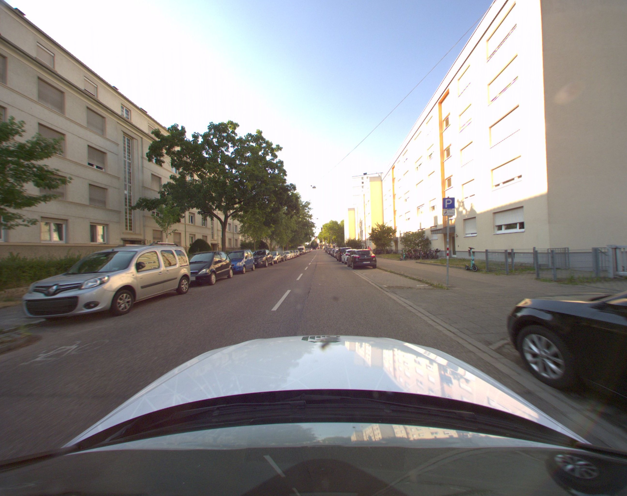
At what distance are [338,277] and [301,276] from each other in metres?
2.13

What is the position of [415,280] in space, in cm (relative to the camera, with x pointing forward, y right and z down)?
(1043, 436, 149)

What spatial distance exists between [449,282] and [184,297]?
9.67 meters

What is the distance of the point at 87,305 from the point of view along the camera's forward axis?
5.14 meters

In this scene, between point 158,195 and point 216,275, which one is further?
point 158,195

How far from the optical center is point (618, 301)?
2.00 metres

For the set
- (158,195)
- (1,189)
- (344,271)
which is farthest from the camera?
(158,195)

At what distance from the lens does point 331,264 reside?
24718 millimetres

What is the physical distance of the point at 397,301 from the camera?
6663mm

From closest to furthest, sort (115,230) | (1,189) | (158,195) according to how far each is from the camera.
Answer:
(1,189) → (115,230) → (158,195)

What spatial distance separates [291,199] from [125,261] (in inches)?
529

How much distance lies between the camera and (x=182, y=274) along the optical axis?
847 centimetres

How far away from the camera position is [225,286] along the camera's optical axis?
32.5ft

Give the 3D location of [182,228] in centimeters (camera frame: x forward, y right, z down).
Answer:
(3079, -1772, -237)

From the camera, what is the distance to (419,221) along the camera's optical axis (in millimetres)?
28451

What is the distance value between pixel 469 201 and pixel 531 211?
568 centimetres

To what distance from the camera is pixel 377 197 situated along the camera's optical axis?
48817 mm

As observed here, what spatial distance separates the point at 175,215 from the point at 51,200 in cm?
734

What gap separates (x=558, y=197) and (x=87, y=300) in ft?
59.1

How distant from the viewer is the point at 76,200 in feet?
57.0

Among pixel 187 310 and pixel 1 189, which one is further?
pixel 1 189

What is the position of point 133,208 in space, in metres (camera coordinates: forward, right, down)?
(19.02, -14.98, -3.01)

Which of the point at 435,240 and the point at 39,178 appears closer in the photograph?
the point at 39,178
